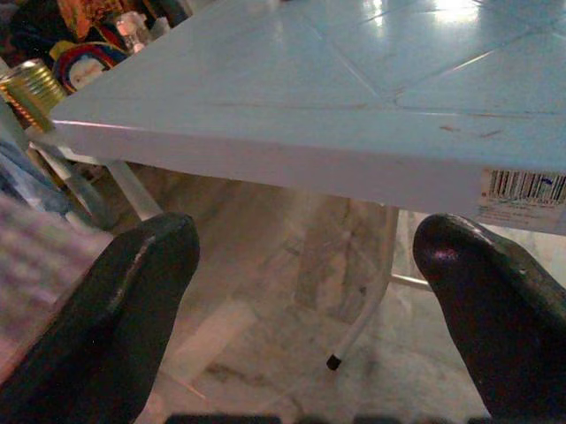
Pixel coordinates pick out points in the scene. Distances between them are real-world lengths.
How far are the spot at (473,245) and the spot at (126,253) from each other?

76 mm

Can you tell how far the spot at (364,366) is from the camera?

811 mm

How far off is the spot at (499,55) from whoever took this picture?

205 mm

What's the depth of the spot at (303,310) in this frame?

944 mm

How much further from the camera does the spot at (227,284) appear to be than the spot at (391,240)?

330 mm

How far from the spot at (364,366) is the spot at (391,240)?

304 mm

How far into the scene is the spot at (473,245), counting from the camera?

82 mm

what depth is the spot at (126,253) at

71 mm

